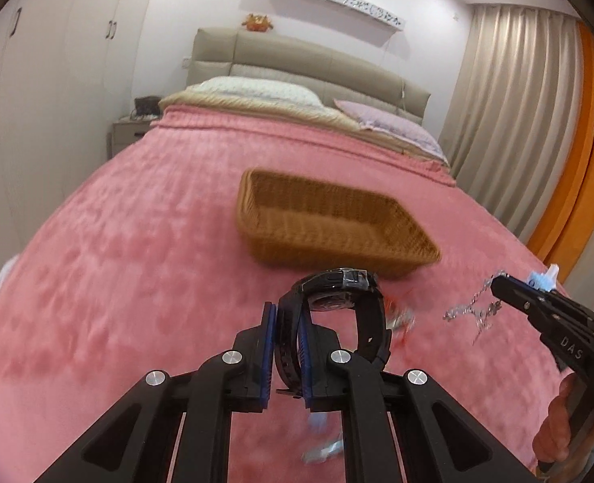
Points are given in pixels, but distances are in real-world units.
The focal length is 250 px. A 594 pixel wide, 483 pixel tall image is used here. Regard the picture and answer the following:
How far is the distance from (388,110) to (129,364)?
6.905ft

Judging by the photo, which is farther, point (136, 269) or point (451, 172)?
point (451, 172)

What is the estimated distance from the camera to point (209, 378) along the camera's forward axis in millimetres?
60

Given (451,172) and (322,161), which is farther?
(451,172)

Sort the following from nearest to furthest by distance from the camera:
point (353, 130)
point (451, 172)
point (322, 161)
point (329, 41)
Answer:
point (322, 161)
point (353, 130)
point (329, 41)
point (451, 172)

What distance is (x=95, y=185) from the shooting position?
1.144 feet

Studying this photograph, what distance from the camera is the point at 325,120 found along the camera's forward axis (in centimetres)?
113.6

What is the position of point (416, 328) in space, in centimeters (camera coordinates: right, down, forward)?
(15.0, 10.7, 27.0)

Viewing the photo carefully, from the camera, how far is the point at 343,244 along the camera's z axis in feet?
0.89

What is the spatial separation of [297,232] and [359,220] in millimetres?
140

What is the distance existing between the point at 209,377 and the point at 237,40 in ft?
6.05

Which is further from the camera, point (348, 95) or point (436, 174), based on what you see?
point (348, 95)

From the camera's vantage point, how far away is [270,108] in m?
1.05

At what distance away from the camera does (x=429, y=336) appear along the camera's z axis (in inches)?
10.34

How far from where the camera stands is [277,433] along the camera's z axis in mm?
145

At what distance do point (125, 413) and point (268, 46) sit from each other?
1852 mm

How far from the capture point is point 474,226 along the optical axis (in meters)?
0.71

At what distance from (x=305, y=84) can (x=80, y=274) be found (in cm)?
171.8

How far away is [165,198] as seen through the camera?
1.205ft

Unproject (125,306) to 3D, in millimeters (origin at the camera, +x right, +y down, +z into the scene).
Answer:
(-166, 62, 193)

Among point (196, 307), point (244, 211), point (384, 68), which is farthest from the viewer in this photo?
point (384, 68)

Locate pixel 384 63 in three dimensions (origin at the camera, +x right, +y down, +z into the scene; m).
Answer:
(0.756, -1.503, 1.610)

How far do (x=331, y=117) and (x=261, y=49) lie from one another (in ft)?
2.58
